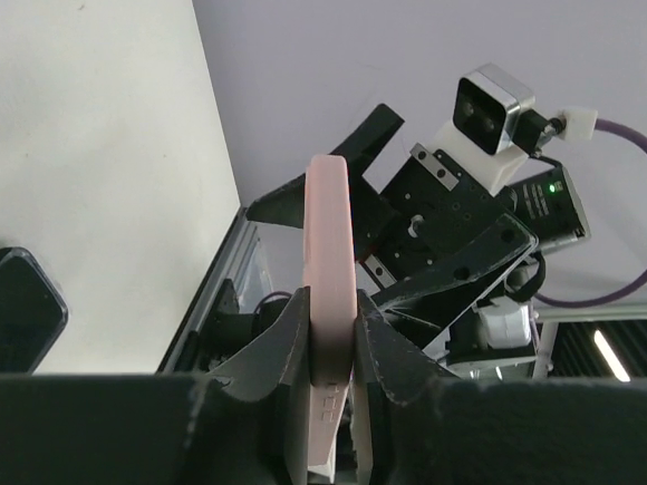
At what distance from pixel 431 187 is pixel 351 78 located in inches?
19.19

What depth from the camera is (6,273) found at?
0.282 m

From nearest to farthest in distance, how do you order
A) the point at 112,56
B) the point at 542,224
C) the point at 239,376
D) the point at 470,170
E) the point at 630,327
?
the point at 239,376 < the point at 470,170 < the point at 542,224 < the point at 112,56 < the point at 630,327

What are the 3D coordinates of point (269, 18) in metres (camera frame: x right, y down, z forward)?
(-0.084, -0.348, 0.681)

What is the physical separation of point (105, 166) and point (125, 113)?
70 millimetres

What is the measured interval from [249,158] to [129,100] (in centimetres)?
36.0

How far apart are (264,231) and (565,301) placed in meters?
0.644

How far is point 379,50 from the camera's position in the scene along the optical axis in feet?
2.276

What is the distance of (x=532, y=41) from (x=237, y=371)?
751 millimetres

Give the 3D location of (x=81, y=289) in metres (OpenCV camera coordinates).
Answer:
(-0.199, 0.039, 0.366)

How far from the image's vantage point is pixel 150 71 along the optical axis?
1.633 feet

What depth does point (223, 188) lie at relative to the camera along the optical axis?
2.362ft

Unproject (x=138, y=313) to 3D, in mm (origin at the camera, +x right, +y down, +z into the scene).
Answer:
(-188, 73, 450)

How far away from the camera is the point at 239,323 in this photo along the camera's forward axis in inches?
24.03

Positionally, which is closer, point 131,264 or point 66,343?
point 66,343

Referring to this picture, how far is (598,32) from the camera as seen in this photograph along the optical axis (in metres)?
0.644

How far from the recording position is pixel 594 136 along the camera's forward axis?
719mm

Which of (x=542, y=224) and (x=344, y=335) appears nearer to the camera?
(x=344, y=335)

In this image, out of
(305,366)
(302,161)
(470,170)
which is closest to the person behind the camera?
(305,366)

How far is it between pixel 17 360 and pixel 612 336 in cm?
393.3

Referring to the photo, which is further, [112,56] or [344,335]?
[112,56]

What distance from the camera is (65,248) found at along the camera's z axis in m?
0.350

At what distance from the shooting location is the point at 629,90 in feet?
2.240
